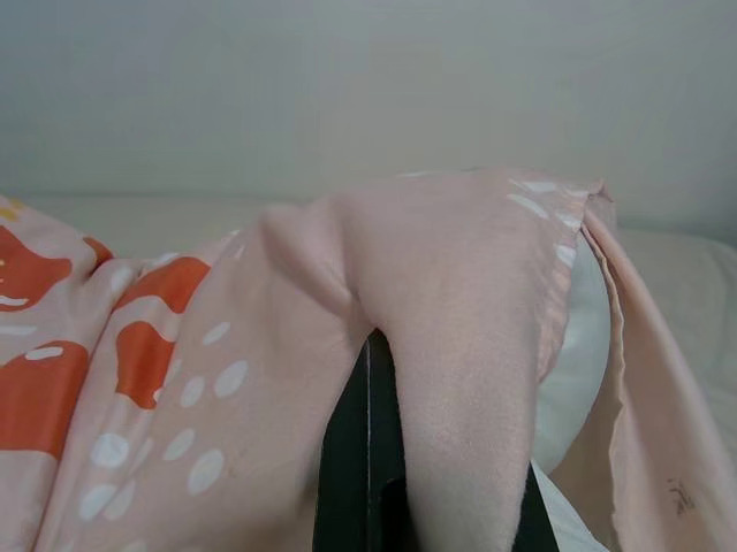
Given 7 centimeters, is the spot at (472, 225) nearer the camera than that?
nope
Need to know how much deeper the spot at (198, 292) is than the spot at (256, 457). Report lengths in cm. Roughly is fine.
7 centimeters
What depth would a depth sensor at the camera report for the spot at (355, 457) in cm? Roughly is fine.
7 centimeters
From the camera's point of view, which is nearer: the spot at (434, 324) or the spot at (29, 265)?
the spot at (434, 324)
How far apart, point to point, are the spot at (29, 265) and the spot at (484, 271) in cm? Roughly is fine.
17 centimeters
